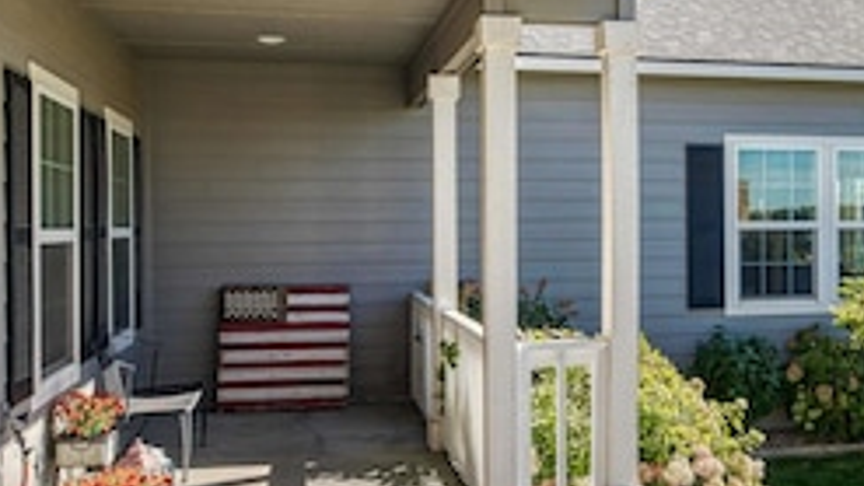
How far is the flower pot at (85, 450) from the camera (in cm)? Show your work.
Edges: (52, 458), (117, 446)
True span ~ 32.7 cm
Span in the image = sqrt((117 - 52)**2 + (458 - 446)**2) = 66 px
Focal length ~ 1060 px
Distance from the camera = focal length * true span / span in the image = 1060 * 32.7 / 66 = 525.2 cm
